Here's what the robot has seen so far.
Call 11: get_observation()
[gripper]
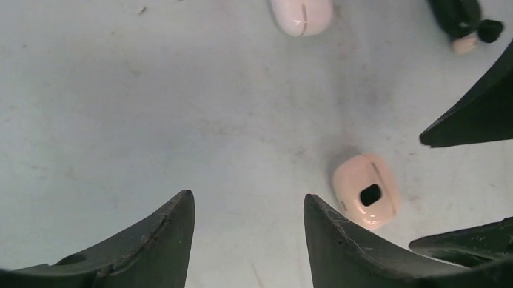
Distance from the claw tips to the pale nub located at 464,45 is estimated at 0.271m.
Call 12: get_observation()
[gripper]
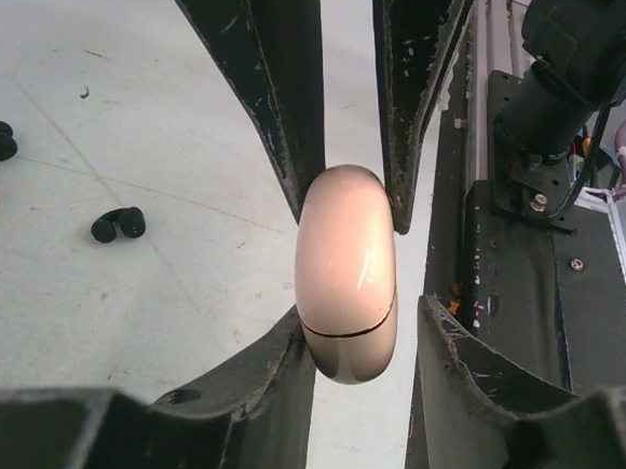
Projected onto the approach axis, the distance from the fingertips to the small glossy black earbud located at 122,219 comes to 0.090m.
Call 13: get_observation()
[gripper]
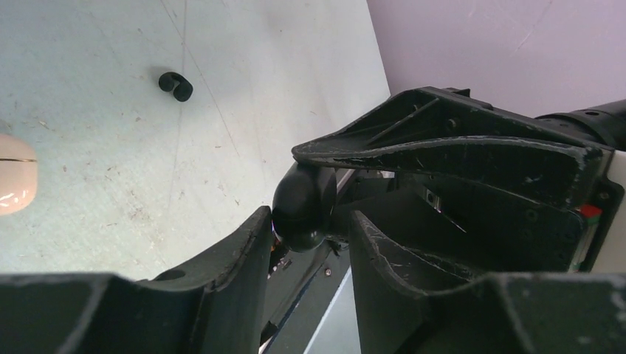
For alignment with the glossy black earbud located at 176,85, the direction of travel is left.
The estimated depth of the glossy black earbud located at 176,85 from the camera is 0.261m.
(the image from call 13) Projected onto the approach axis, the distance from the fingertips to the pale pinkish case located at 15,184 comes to 0.022m.
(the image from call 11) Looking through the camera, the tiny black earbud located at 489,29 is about 0.304m away.
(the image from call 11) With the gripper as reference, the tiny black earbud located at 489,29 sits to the right.
